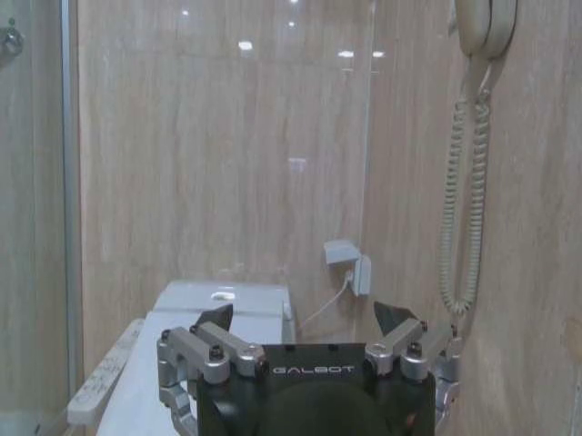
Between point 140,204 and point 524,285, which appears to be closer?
point 524,285

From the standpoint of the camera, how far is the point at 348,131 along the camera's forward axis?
1.114 metres

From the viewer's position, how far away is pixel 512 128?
1.409 ft

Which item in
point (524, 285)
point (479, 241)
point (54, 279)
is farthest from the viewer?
point (54, 279)

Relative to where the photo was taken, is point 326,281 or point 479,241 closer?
point 479,241

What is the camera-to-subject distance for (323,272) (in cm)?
111.7

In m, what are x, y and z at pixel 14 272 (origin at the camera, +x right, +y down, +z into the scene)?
(-0.841, 0.110, 0.877)

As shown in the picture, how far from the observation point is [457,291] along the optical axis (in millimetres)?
494

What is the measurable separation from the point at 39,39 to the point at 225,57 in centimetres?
58.2

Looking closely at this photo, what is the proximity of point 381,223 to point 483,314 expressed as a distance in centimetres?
48.0

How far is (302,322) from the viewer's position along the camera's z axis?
1123 mm

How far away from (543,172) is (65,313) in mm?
1365

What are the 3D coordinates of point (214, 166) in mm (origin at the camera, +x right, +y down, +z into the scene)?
(-290, -157, 1067)

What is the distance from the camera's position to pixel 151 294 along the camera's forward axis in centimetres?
109.3

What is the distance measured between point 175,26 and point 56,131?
19.41 inches

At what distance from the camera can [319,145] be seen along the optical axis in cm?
108.4

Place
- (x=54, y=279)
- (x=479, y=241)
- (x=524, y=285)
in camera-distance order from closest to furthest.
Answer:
1. (x=524, y=285)
2. (x=479, y=241)
3. (x=54, y=279)

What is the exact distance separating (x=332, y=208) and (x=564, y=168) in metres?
0.773

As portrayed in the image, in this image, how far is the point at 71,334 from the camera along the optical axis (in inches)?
42.22

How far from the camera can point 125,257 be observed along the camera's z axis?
3.556 feet

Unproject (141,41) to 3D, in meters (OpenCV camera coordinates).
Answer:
(-0.547, -0.493, 1.047)

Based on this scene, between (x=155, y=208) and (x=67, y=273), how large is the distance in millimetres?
357

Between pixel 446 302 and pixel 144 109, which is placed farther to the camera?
pixel 144 109
